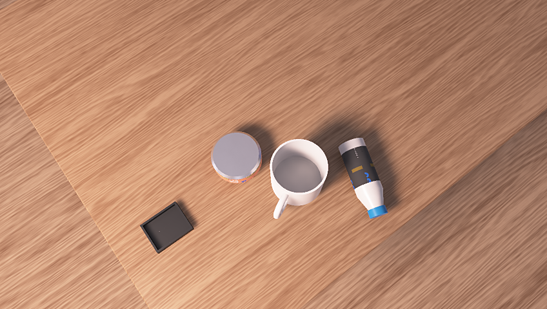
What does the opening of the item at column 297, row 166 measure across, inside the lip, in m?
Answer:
roughly 0.08 m
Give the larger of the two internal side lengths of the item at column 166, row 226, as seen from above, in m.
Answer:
roughly 0.06 m
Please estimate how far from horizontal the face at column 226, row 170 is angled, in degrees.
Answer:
roughly 1 deg
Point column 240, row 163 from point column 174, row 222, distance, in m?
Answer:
roughly 0.15 m
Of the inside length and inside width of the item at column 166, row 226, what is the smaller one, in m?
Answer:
roughly 0.05 m
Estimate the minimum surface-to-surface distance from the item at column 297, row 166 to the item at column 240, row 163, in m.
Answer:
roughly 0.02 m
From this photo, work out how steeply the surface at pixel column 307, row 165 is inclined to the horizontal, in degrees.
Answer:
roughly 0 deg
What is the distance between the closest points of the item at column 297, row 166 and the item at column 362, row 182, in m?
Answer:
roughly 0.04 m
